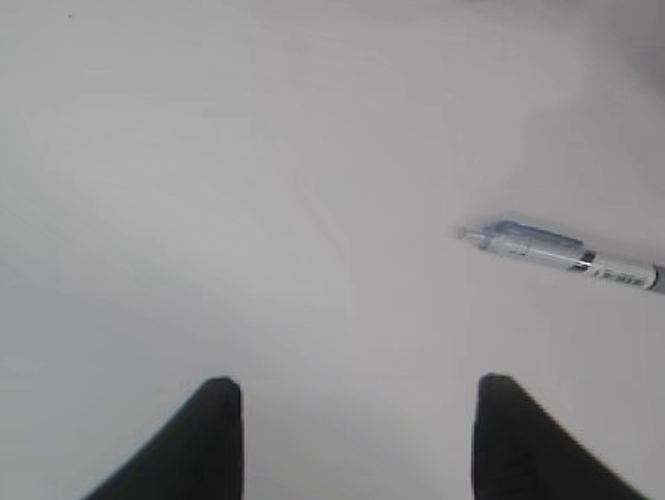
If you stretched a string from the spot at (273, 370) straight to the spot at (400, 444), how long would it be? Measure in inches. 2.4 in
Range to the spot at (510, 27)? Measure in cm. 31.9 cm
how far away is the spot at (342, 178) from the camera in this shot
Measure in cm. 30.1 cm
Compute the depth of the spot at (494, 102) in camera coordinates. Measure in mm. 317 mm
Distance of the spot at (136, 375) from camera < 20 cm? no
